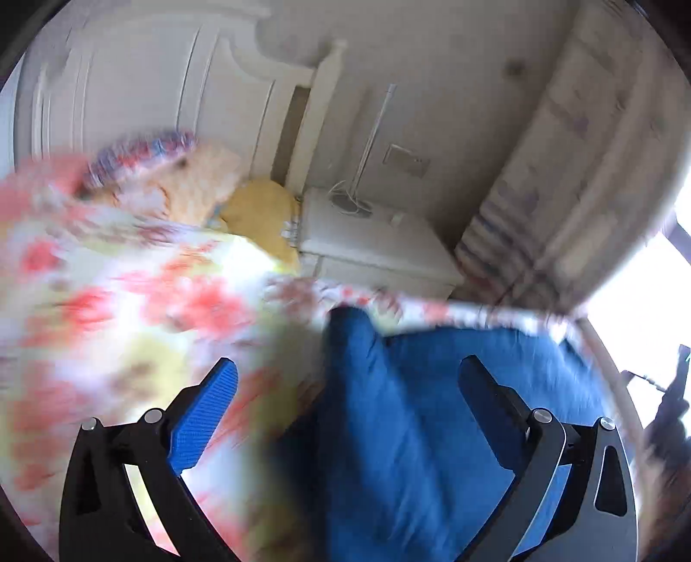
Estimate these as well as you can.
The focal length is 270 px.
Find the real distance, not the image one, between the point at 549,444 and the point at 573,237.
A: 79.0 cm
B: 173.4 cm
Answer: A
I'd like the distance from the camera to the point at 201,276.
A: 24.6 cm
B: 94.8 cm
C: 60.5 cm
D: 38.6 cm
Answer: A
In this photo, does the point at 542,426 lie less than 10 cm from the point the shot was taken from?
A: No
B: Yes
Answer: B
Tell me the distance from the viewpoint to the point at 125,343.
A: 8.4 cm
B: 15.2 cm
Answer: B
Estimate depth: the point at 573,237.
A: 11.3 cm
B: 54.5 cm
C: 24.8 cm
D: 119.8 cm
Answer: B
